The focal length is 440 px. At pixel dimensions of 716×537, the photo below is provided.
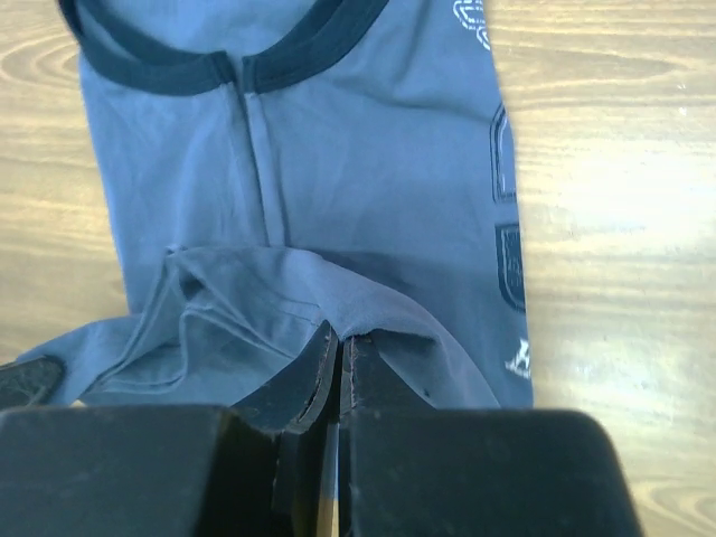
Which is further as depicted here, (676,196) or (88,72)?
(88,72)

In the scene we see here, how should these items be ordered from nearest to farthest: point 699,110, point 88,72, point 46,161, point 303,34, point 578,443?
1. point 578,443
2. point 699,110
3. point 303,34
4. point 88,72
5. point 46,161

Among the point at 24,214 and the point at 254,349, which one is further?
the point at 24,214

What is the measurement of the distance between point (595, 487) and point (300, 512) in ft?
0.145

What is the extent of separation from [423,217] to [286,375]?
150 mm

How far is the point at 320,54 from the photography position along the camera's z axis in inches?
9.15

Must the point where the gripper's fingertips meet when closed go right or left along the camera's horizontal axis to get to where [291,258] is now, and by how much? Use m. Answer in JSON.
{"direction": "left", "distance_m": 0.029}

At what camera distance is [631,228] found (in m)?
0.212

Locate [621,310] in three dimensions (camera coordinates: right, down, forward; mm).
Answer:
(130, 19, 218)

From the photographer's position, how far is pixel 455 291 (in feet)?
0.745

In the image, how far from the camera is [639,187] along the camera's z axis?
20.9 centimetres

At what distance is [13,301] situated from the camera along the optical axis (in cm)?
33.3

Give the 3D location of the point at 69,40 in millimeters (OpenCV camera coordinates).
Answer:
(-192, -152, 289)

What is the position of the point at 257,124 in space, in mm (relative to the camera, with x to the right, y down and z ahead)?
(-58, -83, 249)

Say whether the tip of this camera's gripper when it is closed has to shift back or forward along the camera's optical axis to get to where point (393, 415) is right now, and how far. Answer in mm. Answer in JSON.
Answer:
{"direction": "back", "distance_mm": 116}

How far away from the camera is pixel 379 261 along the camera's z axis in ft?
0.776

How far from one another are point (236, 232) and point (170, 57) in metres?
0.112

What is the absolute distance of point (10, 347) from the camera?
13.39 inches

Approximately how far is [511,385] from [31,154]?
1.153 feet

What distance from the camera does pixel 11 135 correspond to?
313 mm

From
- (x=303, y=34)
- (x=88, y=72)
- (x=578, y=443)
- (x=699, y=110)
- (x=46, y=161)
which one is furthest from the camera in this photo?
(x=46, y=161)

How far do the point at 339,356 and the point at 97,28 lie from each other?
11.26 inches

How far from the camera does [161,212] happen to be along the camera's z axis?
0.278m

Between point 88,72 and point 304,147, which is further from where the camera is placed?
point 88,72

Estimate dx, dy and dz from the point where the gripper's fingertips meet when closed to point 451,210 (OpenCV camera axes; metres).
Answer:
(0.051, -0.050, 0.075)

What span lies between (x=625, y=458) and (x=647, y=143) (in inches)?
6.21

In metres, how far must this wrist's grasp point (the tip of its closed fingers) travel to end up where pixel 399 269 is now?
0.091
